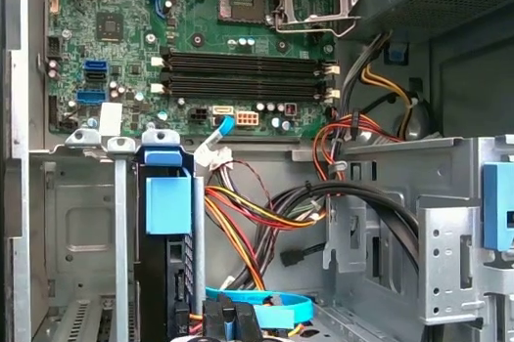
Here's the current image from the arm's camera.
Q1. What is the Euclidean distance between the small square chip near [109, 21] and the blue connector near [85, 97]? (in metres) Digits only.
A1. 0.065

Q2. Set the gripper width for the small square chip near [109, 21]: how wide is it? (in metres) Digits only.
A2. 0.021

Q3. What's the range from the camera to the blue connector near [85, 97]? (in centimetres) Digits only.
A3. 30.2

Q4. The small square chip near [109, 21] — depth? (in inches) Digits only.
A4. 12.1

